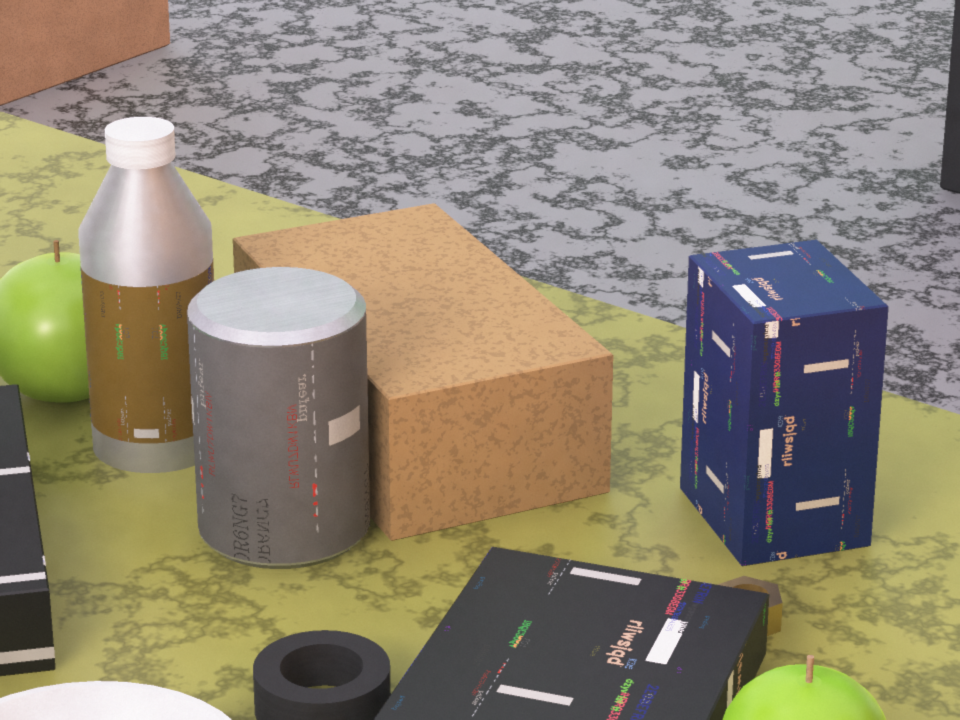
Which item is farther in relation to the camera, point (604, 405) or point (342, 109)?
point (342, 109)

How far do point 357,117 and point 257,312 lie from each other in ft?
8.750

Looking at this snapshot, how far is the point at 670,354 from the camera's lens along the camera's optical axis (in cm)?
131.6

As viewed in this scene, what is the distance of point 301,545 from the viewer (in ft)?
3.665

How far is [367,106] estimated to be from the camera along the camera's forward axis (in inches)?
148.90

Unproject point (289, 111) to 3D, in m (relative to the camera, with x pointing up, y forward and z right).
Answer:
(0.350, 3.763, -0.268)

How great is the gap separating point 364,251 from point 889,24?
117.17 inches

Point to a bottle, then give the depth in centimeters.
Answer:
(142,299), 116.6 centimeters

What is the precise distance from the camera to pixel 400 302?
1204 mm

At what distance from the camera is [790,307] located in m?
1.091

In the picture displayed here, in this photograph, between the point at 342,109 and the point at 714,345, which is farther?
the point at 342,109

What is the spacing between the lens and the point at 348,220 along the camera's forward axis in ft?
4.236

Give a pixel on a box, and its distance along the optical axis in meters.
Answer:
[782,400], 1.098 meters

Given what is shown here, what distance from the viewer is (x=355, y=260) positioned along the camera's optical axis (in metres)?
1.247

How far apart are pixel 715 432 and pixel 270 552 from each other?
0.195 metres

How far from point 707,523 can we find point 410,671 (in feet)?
0.689

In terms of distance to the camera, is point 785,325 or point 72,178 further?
point 72,178

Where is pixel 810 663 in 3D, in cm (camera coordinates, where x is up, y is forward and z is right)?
(-10.6, 93.7, 11.6)

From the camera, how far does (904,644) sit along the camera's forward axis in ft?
3.517
